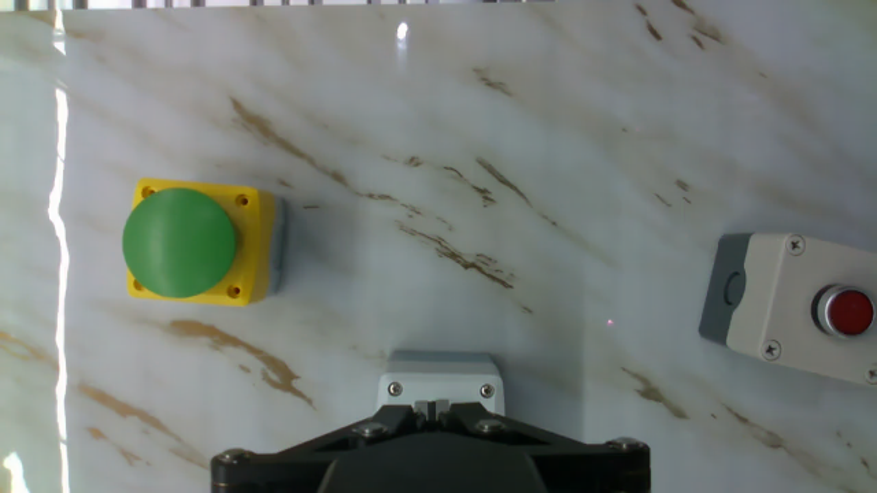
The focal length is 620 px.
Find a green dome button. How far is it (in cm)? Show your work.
Pixel: (178, 237)
Edge pixels: (139, 282), (217, 204)
Span in pixels = √((217 − 139)² + (282 − 204)²) = 110 px
Real span ≈ 5.9 cm
Distance from the camera = focal length × real span / span in pixels = 620 × 5.9 / 110 = 33.3 cm
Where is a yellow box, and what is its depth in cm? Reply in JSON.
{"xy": [248, 204], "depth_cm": 35.9}
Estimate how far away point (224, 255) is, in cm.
33.8
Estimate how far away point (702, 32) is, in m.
0.428
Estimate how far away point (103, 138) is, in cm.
42.1
